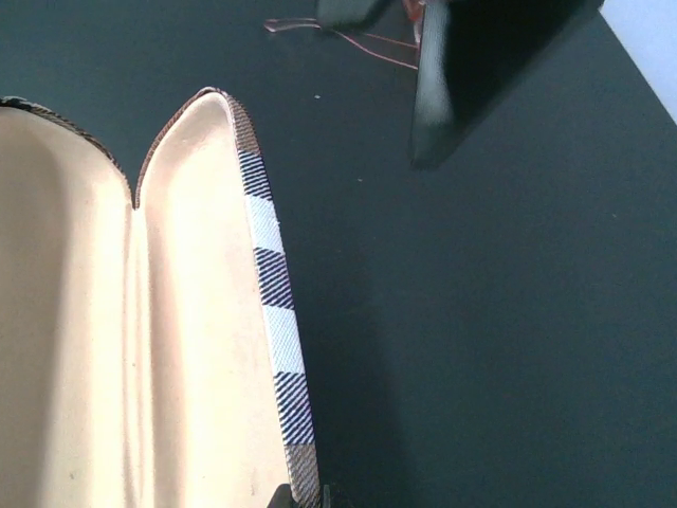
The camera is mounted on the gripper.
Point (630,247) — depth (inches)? Around 15.5 inches.
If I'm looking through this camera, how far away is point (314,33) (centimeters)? 40.1 centimeters, roughly.
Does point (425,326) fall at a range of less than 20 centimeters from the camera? Nope
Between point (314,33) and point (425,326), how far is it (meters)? roughly 0.273 meters
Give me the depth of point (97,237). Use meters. Close to 0.163 meters.
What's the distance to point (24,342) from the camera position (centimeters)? The camera is 13.5 centimeters from point (24,342).
